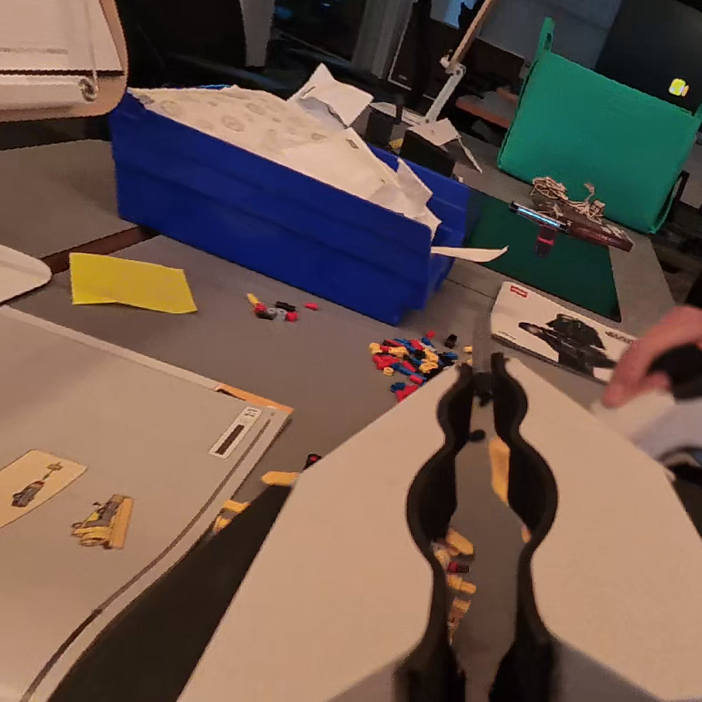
How much larger is the depth of the green tote at column 601, row 147 than that of the small closed booklet at column 553, row 336? Tell me briefly.
Just about 27.2 inches.

Checking: how far is the surface at column 583, row 446 from my camera right now? Tell me briefly.
Around 3.8 inches.

Compute the norm of the vector from the grey table at column 328, row 380 to the small closed booklet at column 553, row 336. Tell me briefly.
11.6 inches or so.

depth from camera for the grey table at column 328, row 380
Tell me briefly.
I'd say 18.8 inches.

What distance separates the yellow paper square at column 127, row 283 from the green tote at column 601, row 147? Tell me briefly.
Approximately 45.6 inches.

